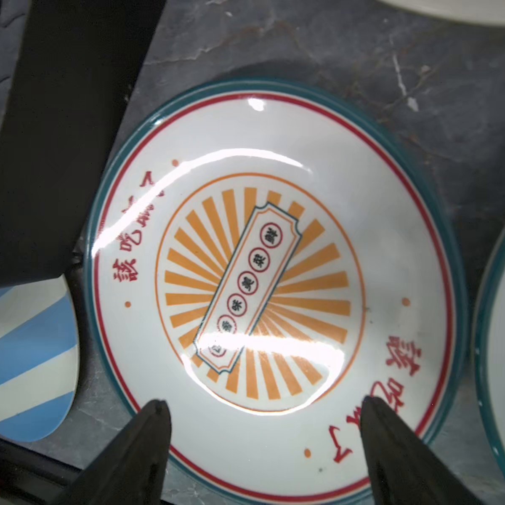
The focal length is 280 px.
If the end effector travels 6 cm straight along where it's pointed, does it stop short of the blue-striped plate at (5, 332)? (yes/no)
Yes.

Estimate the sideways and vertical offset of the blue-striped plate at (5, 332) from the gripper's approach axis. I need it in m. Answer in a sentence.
Aligning the claw with the blue-striped plate at (5, 332) in the tool frame takes 0.230 m left and 0.088 m down.

